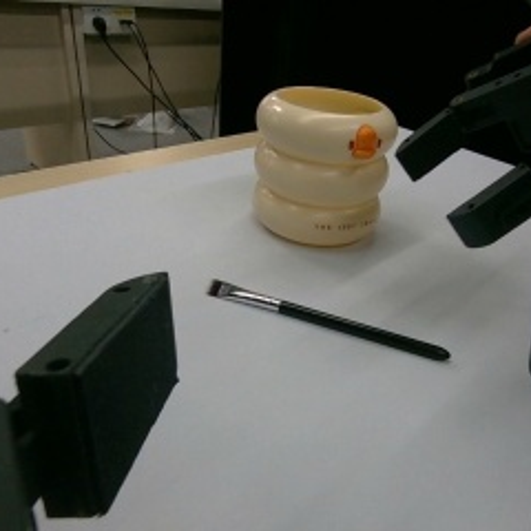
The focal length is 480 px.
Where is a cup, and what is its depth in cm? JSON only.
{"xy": [328, 167], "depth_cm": 33.2}
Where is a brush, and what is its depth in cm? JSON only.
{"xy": [330, 321], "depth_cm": 28.8}
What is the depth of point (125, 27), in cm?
158.1
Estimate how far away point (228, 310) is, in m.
0.292
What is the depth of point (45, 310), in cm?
27.1
